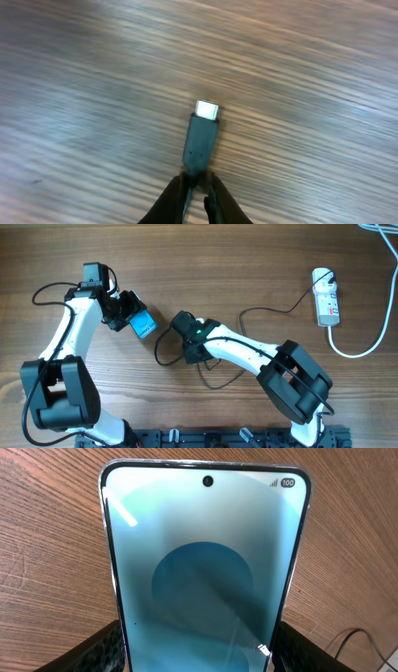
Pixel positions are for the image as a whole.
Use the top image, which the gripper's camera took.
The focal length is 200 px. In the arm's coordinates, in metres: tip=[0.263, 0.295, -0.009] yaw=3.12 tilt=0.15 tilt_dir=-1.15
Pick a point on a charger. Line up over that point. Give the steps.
Charger: pixel (200, 142)
Going straight down, the gripper lands at: (196, 185)
Error right in the picture ≈ 0.002 m
Error up in the picture ≈ 0.023 m
Picture right, in the arm's axes = (cos(yaw), sin(yaw)) = (cos(3.12), sin(3.12)) = (-1.000, 0.022)
Picture up, in the arm's axes = (-sin(yaw), cos(yaw)) = (-0.022, -1.000)
Move = error right × picture right + error up × picture up = 0.002 × (-1.000, 0.022) + 0.023 × (-0.022, -1.000) = (-0.003, -0.023) m
New position = tip + move = (0.263, 0.295) + (-0.003, -0.023) = (0.260, 0.272) m
Length of the move = √((-0.003)² + (-0.023)²) = 0.023 m
Lined up to begin with (within 0.02 m)? 0.023 ≥ 0.02, so no
